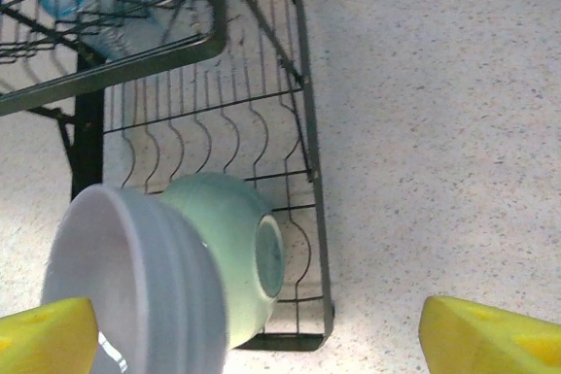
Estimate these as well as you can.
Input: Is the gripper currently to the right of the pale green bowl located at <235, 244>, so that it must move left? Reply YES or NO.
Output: YES
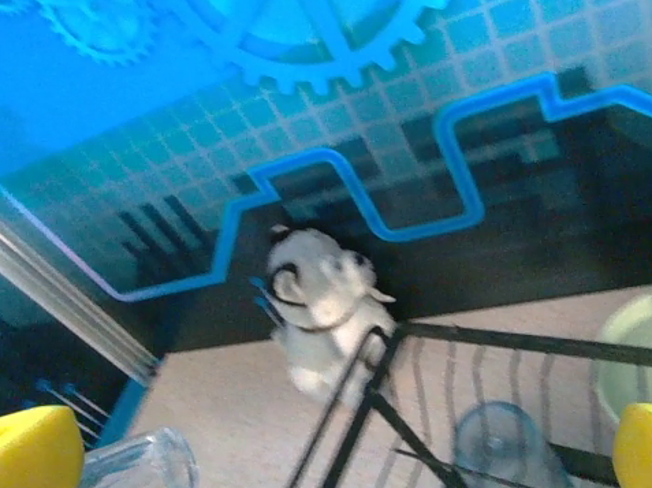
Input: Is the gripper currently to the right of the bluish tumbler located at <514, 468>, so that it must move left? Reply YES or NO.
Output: NO
